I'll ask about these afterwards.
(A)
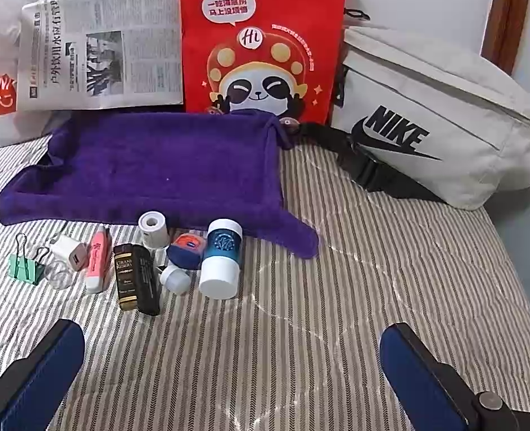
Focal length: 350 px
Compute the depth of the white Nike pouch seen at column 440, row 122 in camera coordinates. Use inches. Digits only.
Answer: 15.8
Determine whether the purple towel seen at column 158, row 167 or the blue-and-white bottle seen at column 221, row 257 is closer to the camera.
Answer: blue-and-white bottle
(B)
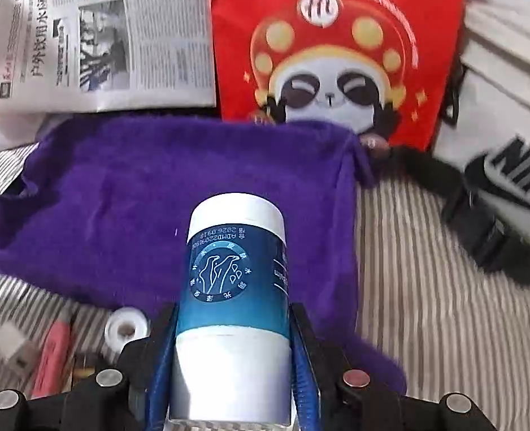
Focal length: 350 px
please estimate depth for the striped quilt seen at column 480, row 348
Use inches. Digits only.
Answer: 8.3
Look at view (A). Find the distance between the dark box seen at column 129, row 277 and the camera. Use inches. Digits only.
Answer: 12.6
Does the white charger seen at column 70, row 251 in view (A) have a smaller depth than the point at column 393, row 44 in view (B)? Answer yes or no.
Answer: no
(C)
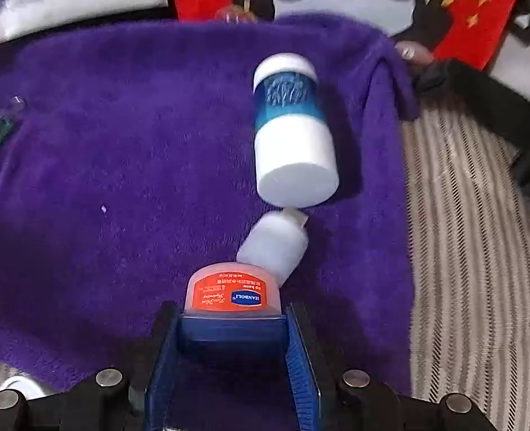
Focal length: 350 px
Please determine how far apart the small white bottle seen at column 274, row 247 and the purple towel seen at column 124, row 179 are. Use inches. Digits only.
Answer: 3.7
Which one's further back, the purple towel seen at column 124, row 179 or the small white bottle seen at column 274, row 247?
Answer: purple towel
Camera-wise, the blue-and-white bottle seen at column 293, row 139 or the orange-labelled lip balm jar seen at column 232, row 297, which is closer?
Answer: orange-labelled lip balm jar
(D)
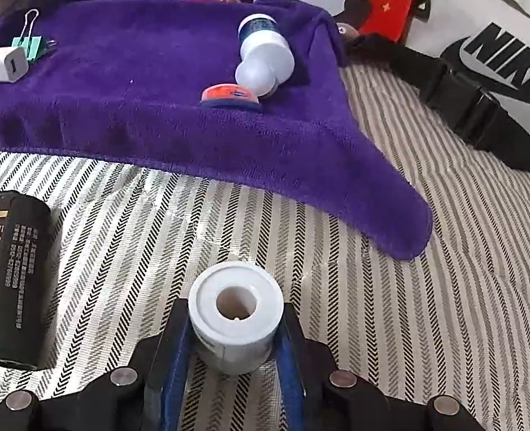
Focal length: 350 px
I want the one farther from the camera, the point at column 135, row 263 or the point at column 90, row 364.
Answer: point at column 135, row 263
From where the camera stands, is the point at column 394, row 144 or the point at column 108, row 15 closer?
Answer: point at column 394, row 144
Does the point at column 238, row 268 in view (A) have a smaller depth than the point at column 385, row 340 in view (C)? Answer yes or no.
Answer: no
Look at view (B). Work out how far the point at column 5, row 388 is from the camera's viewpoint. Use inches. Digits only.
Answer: 7.1
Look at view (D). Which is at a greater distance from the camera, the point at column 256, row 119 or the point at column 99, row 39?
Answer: point at column 99, row 39
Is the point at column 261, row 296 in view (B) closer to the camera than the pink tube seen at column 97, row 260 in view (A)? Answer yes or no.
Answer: yes
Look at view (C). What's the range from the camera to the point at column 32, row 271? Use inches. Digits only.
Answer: 5.8
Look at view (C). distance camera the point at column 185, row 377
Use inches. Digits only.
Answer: 4.8
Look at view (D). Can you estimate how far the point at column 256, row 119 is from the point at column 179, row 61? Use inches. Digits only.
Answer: 5.7
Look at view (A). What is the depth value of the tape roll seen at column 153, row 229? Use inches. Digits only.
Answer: 13.5
